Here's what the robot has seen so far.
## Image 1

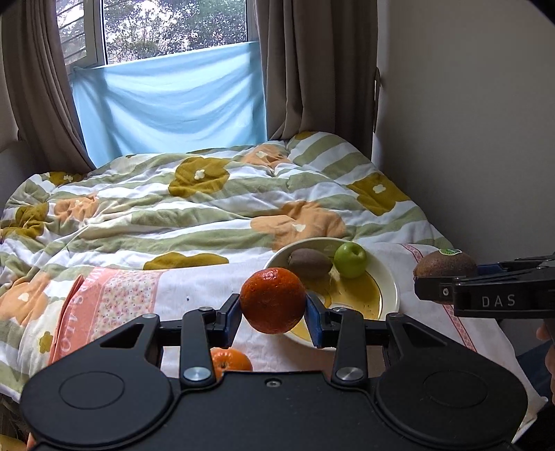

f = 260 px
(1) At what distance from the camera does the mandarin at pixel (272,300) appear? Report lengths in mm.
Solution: 128
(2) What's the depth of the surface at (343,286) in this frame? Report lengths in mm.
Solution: 382
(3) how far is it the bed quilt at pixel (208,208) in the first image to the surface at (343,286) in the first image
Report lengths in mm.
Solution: 603
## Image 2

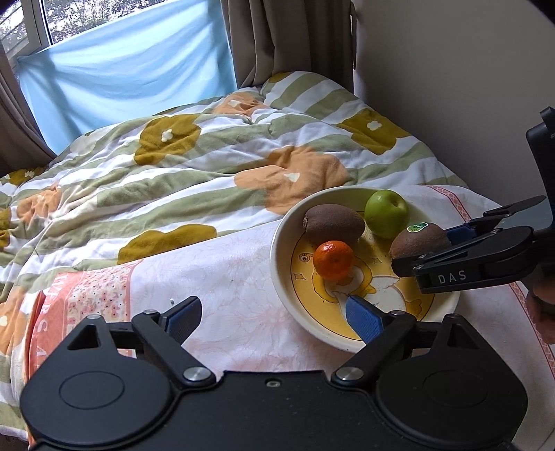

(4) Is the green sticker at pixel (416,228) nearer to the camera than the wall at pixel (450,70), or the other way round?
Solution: green sticker
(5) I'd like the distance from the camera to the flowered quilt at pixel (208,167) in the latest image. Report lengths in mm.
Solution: 706
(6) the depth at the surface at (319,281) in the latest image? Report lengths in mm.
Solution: 259
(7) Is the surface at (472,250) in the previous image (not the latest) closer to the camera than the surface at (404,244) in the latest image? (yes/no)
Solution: no
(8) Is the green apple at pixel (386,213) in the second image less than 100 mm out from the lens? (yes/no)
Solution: no
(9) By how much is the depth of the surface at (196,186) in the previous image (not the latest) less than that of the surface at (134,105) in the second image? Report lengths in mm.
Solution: 154
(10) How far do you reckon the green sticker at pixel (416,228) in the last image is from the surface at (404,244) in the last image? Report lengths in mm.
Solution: 22
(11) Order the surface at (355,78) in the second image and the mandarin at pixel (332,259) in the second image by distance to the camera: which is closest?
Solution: mandarin at pixel (332,259) in the second image
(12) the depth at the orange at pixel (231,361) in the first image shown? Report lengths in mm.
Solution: 260
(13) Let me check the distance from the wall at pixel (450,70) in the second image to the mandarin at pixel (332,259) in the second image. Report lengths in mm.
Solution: 897
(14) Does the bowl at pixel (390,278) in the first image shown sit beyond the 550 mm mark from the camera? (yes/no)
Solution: no
